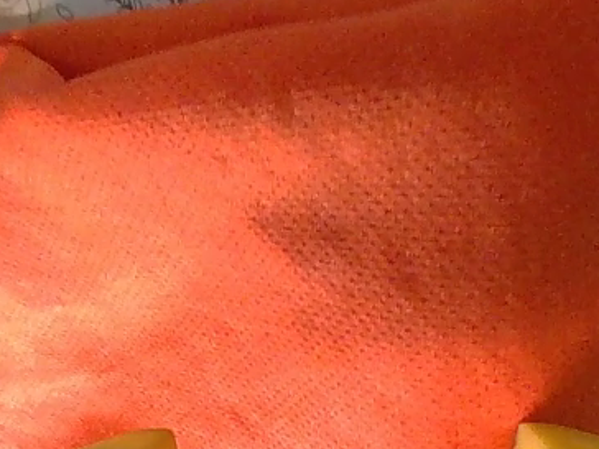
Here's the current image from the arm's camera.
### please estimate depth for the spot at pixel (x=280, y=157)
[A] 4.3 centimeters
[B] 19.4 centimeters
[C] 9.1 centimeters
C

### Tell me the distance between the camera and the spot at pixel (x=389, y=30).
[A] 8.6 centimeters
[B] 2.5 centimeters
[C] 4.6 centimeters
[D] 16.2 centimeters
A

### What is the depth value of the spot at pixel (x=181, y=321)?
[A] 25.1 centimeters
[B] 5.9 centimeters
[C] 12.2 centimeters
C

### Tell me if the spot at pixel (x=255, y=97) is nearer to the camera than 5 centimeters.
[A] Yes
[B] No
B

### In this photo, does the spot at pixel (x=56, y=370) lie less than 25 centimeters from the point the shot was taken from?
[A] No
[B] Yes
B

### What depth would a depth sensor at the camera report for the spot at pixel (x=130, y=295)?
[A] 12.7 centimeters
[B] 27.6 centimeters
A

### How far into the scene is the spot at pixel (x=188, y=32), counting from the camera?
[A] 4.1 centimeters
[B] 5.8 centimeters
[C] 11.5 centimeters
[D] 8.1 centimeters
C

